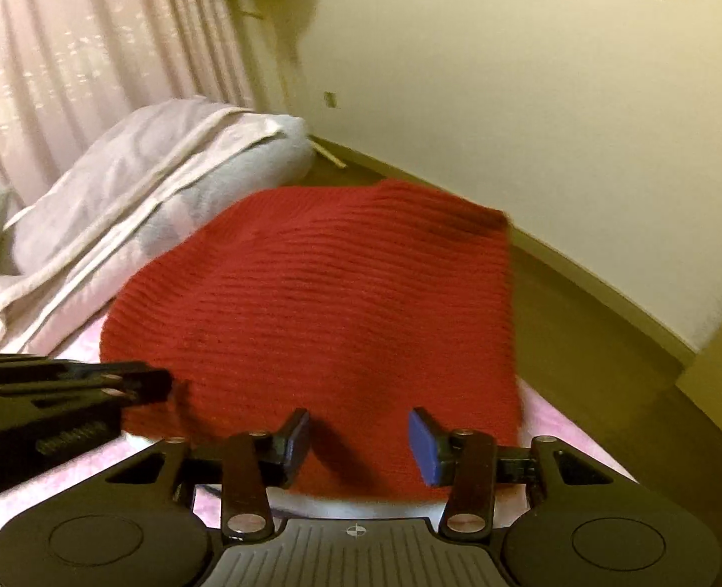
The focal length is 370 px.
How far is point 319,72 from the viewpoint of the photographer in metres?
1.648

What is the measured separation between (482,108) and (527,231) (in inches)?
18.56

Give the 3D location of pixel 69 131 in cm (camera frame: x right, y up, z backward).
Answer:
(-126.7, 74.9, -115.2)

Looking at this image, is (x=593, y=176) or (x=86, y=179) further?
(x=593, y=176)

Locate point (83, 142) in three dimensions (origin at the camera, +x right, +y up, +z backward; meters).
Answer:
(-1.228, 0.710, -1.232)

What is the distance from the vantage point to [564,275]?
1.192 m

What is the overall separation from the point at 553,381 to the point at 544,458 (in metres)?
1.033

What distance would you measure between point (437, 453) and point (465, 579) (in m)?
0.051

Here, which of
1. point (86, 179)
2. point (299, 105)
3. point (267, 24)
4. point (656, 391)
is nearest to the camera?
point (86, 179)

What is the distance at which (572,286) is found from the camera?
46.12 inches

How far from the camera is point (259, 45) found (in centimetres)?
159.5

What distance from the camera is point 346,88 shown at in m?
1.584

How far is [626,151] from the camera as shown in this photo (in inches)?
31.09

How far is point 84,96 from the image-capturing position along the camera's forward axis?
3.666 feet

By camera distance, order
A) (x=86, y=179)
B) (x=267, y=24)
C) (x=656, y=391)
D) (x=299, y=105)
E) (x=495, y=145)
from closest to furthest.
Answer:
(x=86, y=179) → (x=656, y=391) → (x=495, y=145) → (x=267, y=24) → (x=299, y=105)

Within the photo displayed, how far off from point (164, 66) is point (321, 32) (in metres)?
0.734

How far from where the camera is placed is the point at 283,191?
1.073ft

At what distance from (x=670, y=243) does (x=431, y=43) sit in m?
1.004

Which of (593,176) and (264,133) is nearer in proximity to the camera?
(264,133)

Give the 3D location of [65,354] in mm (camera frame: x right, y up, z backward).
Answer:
(-511, -92, -490)

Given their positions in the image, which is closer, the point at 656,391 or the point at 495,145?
the point at 656,391

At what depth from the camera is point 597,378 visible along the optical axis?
36.49 inches

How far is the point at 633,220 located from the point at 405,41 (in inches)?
39.18
